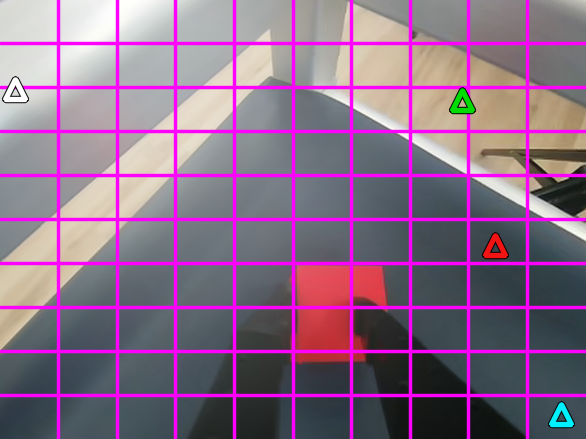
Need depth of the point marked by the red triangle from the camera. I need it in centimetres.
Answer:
14.2
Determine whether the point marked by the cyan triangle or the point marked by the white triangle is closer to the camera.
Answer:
point marked by the white triangle
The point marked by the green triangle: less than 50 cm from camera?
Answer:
Nope.
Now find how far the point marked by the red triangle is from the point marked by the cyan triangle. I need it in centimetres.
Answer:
6.4
